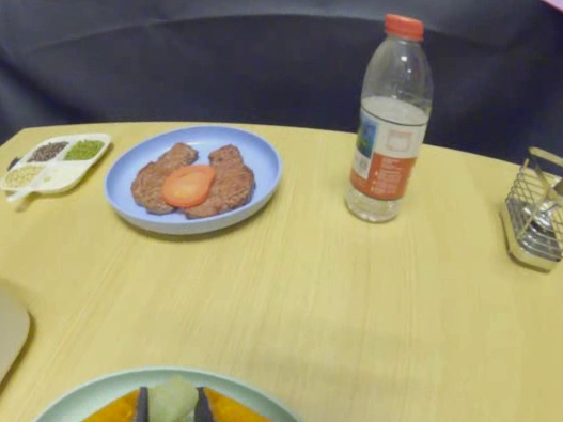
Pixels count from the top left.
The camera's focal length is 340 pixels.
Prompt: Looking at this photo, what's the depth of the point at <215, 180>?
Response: Around 387mm

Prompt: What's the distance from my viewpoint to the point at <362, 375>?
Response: Around 226mm

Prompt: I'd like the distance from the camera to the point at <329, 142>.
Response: Around 506mm

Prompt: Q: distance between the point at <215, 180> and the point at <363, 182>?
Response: Around 166mm

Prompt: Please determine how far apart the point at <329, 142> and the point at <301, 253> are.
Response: Around 249mm

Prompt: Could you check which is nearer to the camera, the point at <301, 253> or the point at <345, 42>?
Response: The point at <301, 253>

